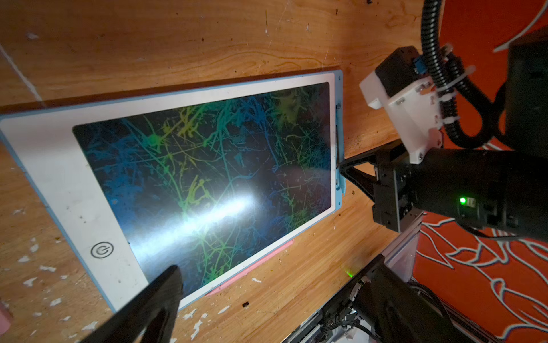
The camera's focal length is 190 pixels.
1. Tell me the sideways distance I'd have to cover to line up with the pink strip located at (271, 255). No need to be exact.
6mm to the left.
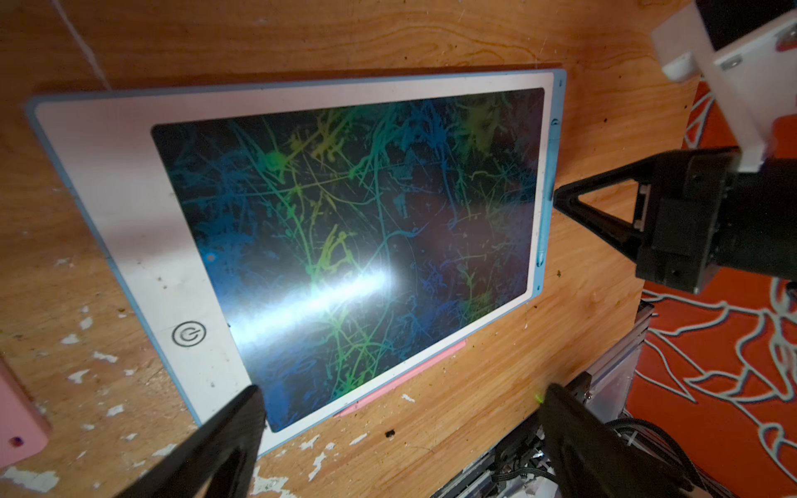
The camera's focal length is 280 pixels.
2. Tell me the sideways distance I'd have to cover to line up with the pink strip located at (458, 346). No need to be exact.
49mm to the right.
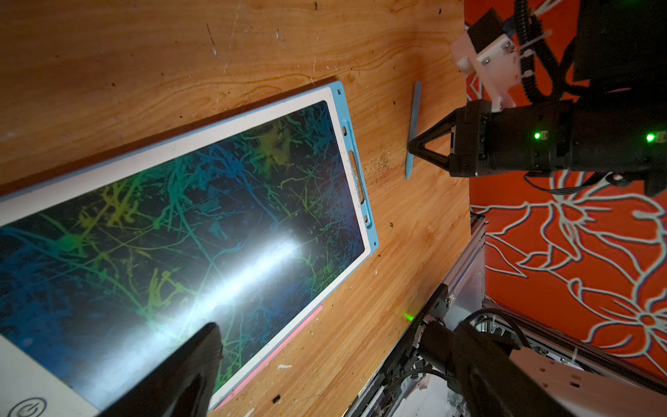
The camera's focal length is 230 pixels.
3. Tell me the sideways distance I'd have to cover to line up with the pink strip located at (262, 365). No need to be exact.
69mm to the left.
